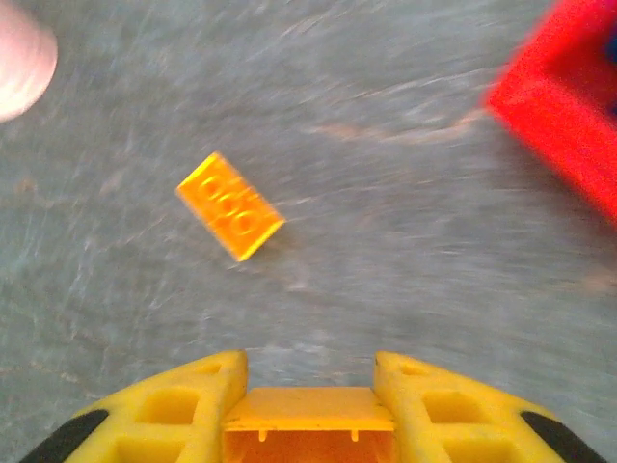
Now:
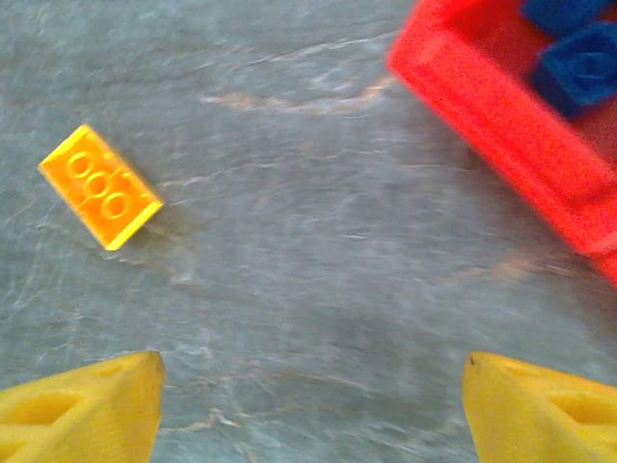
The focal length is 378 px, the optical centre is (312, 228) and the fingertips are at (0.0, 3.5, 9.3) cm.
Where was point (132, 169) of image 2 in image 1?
[258, 192]
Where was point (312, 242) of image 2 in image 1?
[412, 257]
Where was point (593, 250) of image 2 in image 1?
out of view
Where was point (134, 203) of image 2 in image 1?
[260, 221]
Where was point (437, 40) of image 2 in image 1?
[534, 83]
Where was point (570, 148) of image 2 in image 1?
out of view
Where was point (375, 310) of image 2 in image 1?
[472, 317]
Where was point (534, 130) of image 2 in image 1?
out of view
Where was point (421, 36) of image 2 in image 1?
[520, 79]
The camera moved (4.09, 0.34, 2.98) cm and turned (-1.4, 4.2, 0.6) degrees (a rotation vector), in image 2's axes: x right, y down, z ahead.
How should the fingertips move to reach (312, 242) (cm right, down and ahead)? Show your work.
In image 1: (412, 257)
Lens distortion: small
With the camera's turn undone = (412, 257) rotated by (1.4, -4.2, -0.6) degrees = (383, 246)
Parallax in x = 383 - 312 = 71 px
Pixels from centre = 383 - 312 = 71 px
Depth = (focal length * move right - pixels from centre * move ahead) / parallax = (378 * 4.09 - 71 * 2.98) / 71 = (1546.02 - 211.58) / 71 = 1334.44 / 71 = 18.8 cm
Right of the camera = (x - centre x) * depth / focal length = (312 - 312) * 18.8 / 378 = 0.0 cm
Down from the camera = (y - centre y) * depth / focal length = (242 - 228) * 18.8 / 378 = 0.7 cm
From the fingertips = (right, down, depth) - fingertips = (0.0, 0.7, 18.8) - (0.0, 3.5, 9.3) = (0.0, -2.8, 9.5) cm
Between the fingers? no
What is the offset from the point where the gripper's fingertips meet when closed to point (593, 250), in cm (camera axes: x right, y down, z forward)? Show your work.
In image 1: out of view, so can't triangulate
Depth by eye: about 14.0 cm
Right of the camera = (x - centre x) * depth / focal length = (593 - 312) * 14.0 / 378 = 10.4 cm
Down from the camera = (y - centre y) * depth / focal length = (250 - 228) * 14.0 / 378 = 0.8 cm
From the fingertips = (right, down, depth) - fingertips = (10.4, 0.8, 14.0) - (0.0, 3.5, 9.3) = (10.4, -2.7, 4.7) cm
Between the fingers? no
